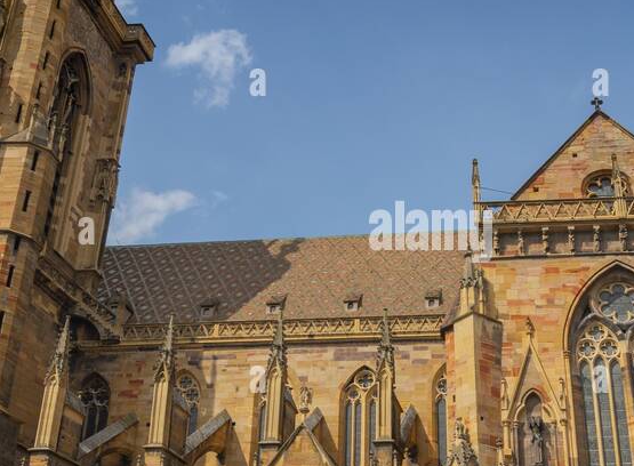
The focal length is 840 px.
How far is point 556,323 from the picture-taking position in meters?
22.9

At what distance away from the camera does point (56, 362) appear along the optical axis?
25546 millimetres

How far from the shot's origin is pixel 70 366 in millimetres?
30756

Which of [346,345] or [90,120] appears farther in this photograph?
[90,120]

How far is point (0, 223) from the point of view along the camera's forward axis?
27.5 m

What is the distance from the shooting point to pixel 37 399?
2758cm

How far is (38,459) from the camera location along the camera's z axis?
23964 millimetres

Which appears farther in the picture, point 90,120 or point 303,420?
point 90,120

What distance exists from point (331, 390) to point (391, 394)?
7.15 m

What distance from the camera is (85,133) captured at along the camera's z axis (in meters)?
35.1

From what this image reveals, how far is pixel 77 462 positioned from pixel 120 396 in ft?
15.7

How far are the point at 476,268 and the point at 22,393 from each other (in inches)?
565

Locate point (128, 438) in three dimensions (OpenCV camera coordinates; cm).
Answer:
(-605, 673, 2815)

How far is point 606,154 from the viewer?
83.3ft

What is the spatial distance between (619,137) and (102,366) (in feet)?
64.3

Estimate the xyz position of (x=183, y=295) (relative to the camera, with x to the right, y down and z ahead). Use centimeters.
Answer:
(-525, 255, 3472)

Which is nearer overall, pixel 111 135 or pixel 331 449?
pixel 331 449

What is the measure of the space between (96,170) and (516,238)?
18.5m

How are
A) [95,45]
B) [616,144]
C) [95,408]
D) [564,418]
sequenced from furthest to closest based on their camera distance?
[95,45], [95,408], [616,144], [564,418]

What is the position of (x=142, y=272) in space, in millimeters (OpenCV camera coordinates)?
(-7278, 1741, 37047)

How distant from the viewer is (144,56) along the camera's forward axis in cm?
3869

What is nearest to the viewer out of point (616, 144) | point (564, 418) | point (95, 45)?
point (564, 418)

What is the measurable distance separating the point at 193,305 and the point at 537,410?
16.1 meters
